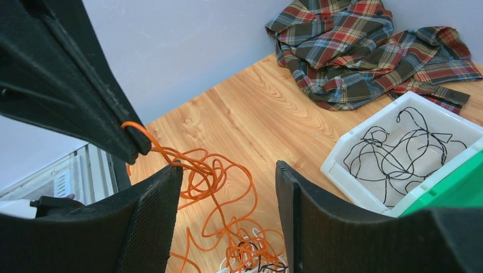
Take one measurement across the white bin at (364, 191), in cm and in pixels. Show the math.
True size ≈ 18.4 cm
Edge pixels: (346, 195), (450, 112)
Apparent size = √((450 − 346)² + (195 − 112)²) = 133 px
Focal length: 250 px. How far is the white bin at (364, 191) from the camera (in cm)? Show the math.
Depth = focal length × true size / apparent size = 250 × 18.4 / 133 = 34.6 cm
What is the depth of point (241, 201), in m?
0.422
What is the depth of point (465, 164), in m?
0.293
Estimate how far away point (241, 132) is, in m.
0.519
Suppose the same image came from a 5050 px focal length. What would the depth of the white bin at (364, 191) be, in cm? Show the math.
Depth = focal length × true size / apparent size = 5050 × 18.4 / 133 = 698.6 cm
